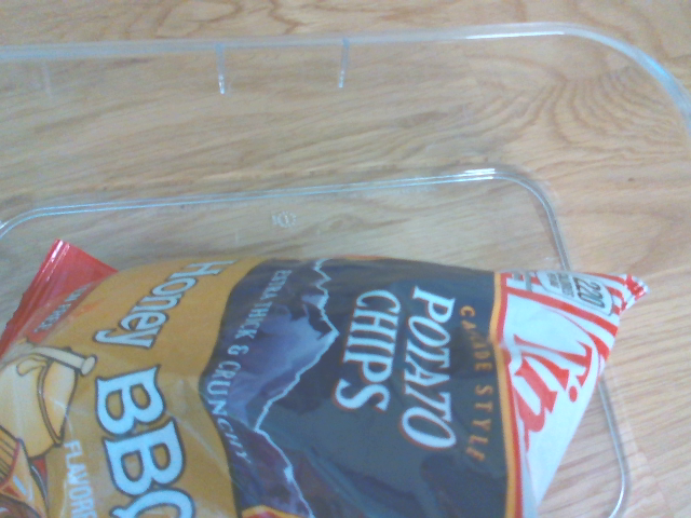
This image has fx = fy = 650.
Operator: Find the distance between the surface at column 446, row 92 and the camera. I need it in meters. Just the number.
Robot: 0.304
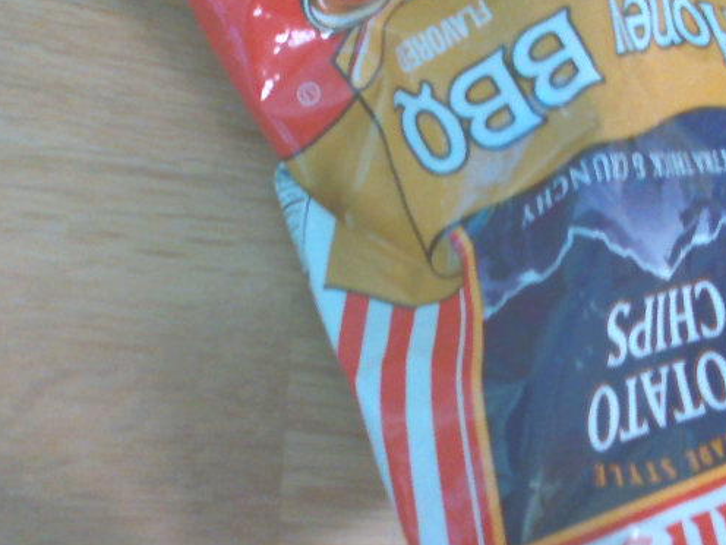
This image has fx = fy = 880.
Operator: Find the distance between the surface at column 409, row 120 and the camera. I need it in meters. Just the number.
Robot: 0.146
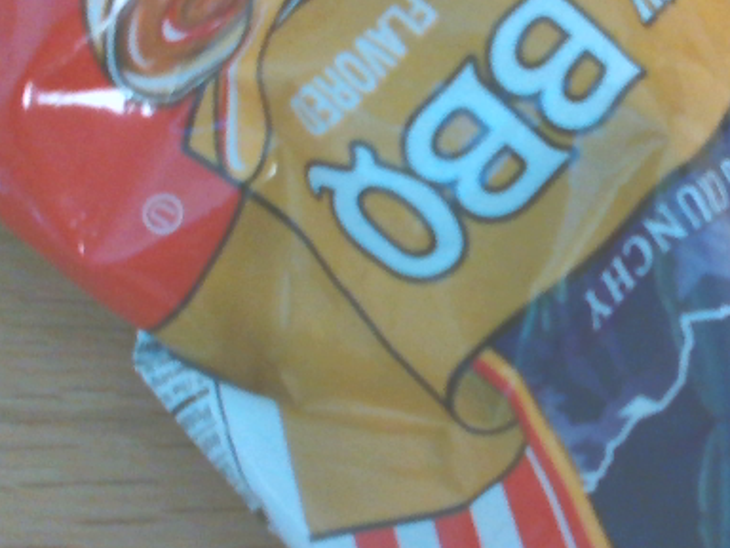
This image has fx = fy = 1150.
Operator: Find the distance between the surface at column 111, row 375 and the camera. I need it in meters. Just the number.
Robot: 0.155
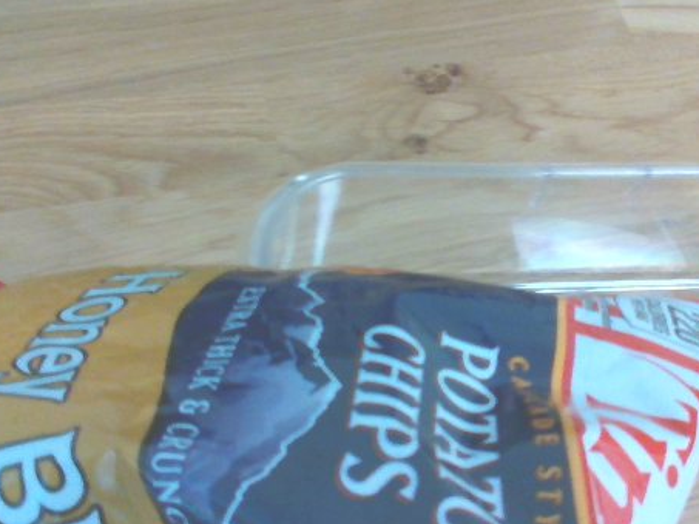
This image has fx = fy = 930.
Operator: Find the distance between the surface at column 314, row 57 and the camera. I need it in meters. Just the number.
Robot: 0.445
